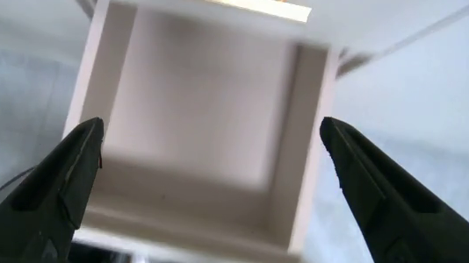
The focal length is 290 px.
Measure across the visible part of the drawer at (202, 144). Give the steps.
Actual span ≈ 35.1 cm
Endpoints: (68, 116), (317, 168)
Span in pixels = sqrt((317 - 68)^2 + (168 - 116)^2) = 254 px
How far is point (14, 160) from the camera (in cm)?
89.1
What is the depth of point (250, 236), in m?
0.463
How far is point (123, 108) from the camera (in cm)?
52.4
